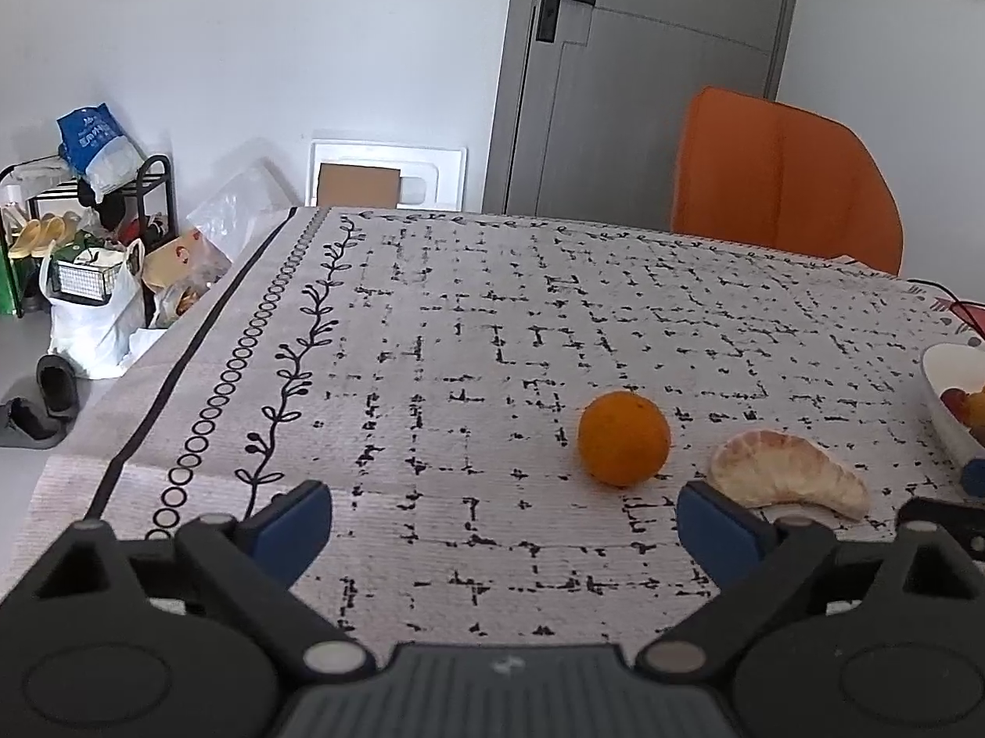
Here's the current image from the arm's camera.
Input: Which is more close to camera, the rack or the orange at (623, 432)? Answer in a sentence.
Output: Comparing the rack with the orange at (623, 432), the nearer to the camera is the orange.
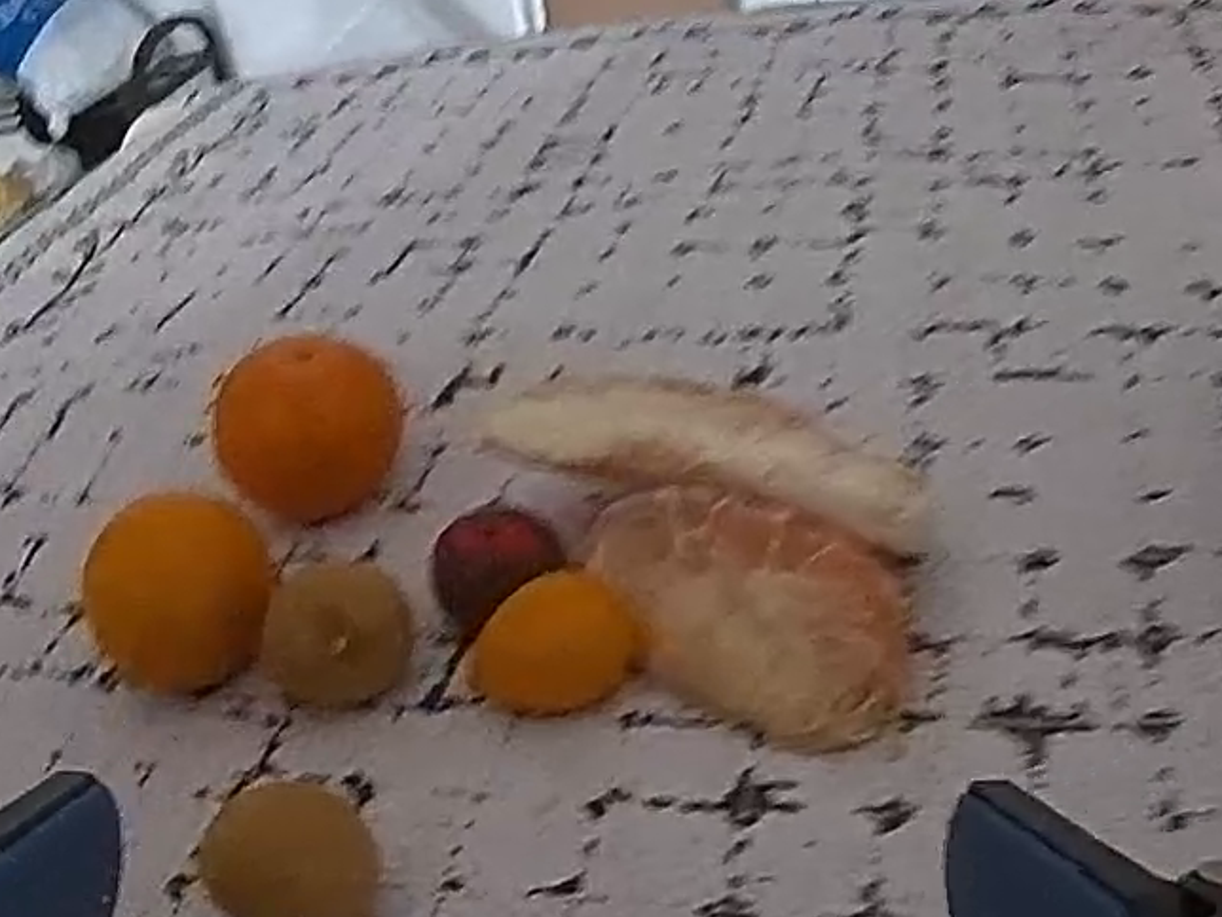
Input: Which is more close to camera, the small orange fruit at (177, 581) or the patterned cloth? Answer in a sentence.
Output: Comparing the small orange fruit at (177, 581) with the patterned cloth, the nearer to the camera is the small orange fruit.
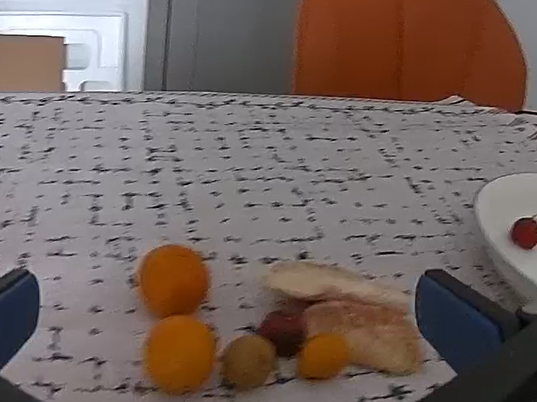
Input: Which is more close to camera, the dark red fruit at (281, 327) or the orange at (178, 351)? Answer in a sentence.
Output: Comparing the dark red fruit at (281, 327) with the orange at (178, 351), the nearer to the camera is the orange.
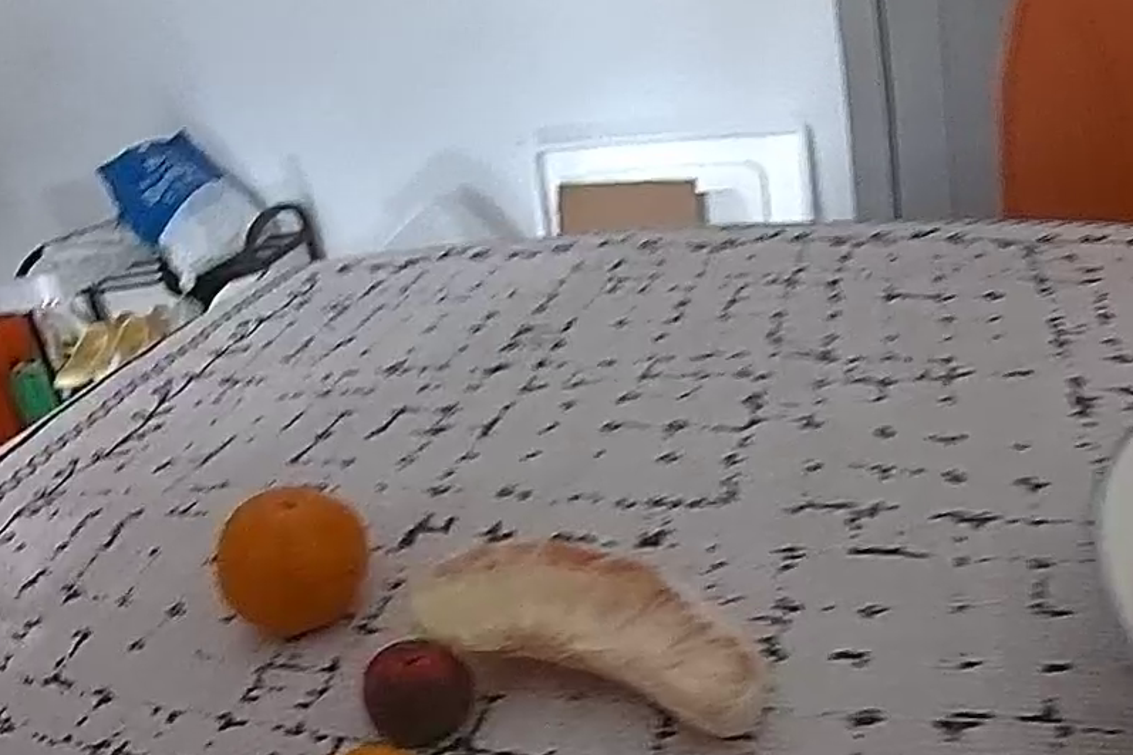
Input: Which is more close to camera, the dark red fruit at (418, 691) or the small orange fruit at (293, 550)? Answer in a sentence.
Output: Comparing the dark red fruit at (418, 691) with the small orange fruit at (293, 550), the nearer to the camera is the dark red fruit.
